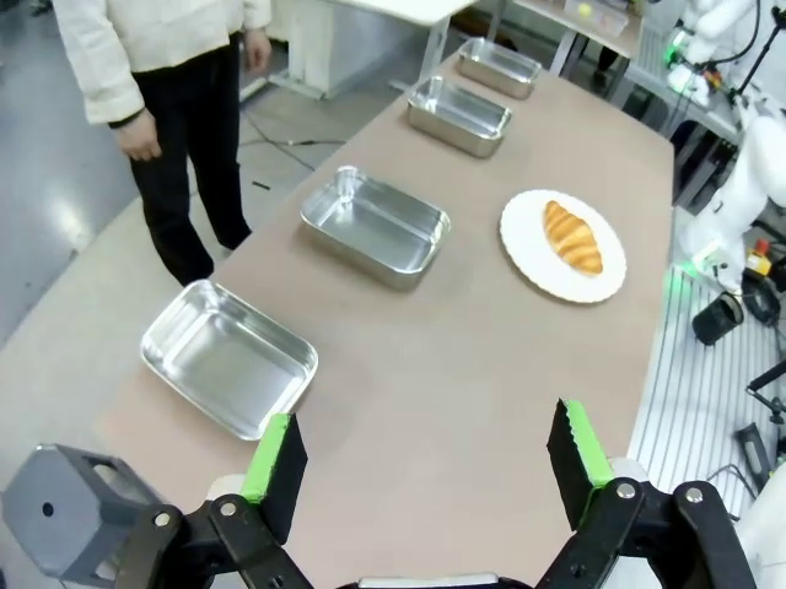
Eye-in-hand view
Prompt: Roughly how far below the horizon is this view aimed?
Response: approximately 57°

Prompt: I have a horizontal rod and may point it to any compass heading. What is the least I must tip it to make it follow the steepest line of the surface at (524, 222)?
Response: approximately 8°

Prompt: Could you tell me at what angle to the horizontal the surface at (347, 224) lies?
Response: approximately 4°

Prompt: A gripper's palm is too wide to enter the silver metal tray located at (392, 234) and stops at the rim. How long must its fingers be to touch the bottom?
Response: approximately 0.05 meters

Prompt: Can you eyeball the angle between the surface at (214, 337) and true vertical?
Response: approximately 85°

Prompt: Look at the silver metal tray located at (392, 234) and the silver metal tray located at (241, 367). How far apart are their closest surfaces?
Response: approximately 0.13 meters

